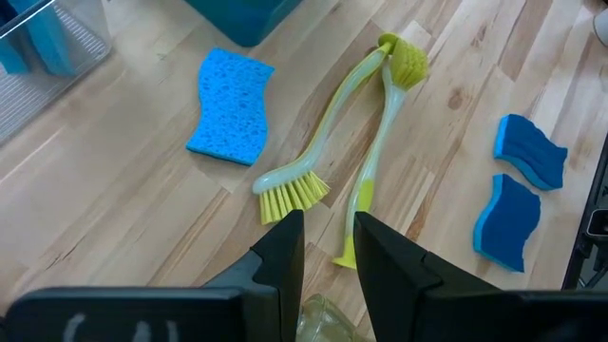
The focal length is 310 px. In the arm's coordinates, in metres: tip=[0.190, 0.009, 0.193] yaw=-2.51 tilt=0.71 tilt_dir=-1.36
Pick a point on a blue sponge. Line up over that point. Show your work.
Blue sponge: pixel (231, 107)
Going straight down, the gripper lands at: (248, 250)
Gap right in the image ≈ -0.027 m
Gap up in the image ≈ 0.130 m
Image right, in the arm's axes = (cos(yaw), sin(yaw)) = (cos(-2.51), sin(-2.51)) = (-0.807, -0.590)
Image up, in the arm's axes = (-sin(yaw), cos(yaw)) = (0.590, -0.807)
Move = gap right × image right + gap up × image up = -0.027 × (-0.807, -0.590) + 0.130 × (0.590, -0.807) = (0.098, -0.089) m
Target = tip + move = (0.190, 0.009) + (0.098, -0.089) = (0.288, -0.080) m
Distance to move = √(0.098² + (-0.089)²) = 0.132 m
Lined up before moving (within 0.02 m)? 0.132 ≥ 0.02, so no
